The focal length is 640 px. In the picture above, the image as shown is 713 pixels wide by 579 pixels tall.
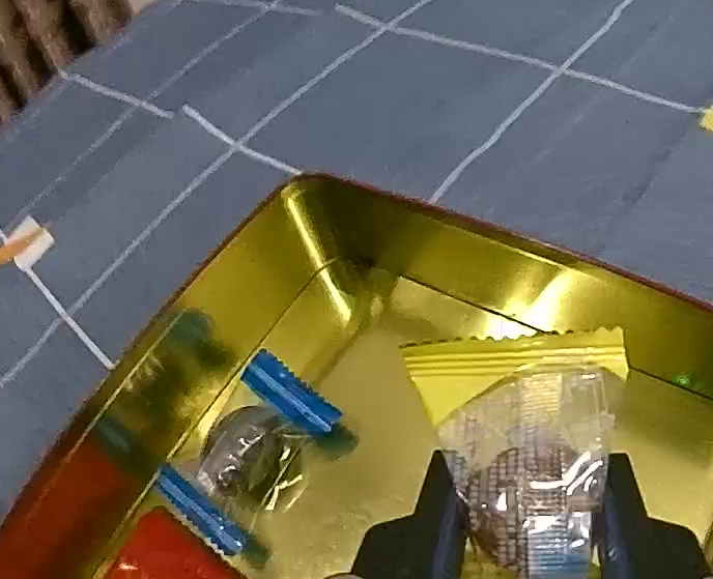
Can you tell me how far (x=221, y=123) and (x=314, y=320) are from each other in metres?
0.159

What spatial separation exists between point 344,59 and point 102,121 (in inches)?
6.89

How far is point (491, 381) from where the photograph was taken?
11.1 cm

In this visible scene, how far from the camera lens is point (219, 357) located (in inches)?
8.85

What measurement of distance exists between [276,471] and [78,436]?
0.066m

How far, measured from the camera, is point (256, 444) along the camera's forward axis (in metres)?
0.193

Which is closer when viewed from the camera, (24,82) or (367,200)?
(367,200)

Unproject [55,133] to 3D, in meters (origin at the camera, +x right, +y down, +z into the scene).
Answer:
(-0.226, -0.110, 0.420)

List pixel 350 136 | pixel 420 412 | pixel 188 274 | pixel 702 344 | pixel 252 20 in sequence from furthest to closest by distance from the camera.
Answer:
pixel 252 20 > pixel 350 136 > pixel 188 274 > pixel 420 412 > pixel 702 344

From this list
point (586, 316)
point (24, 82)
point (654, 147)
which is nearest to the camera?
point (586, 316)

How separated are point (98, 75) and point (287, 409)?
0.376 metres

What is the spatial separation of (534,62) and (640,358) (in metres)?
0.194

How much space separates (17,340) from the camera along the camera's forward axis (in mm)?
281

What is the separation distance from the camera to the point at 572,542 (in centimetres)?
9.2

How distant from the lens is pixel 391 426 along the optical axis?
0.205 m

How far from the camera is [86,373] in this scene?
0.857 ft

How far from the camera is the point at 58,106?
1.474 ft

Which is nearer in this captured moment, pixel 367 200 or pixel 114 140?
pixel 367 200

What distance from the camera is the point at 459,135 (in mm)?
290

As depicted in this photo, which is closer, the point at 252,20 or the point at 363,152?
the point at 363,152

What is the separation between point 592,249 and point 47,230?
10.74 inches

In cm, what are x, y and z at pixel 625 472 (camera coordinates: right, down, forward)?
(4.4, 3.1, 9.6)

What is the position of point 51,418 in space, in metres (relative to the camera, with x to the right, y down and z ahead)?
(-0.136, 0.053, 0.251)
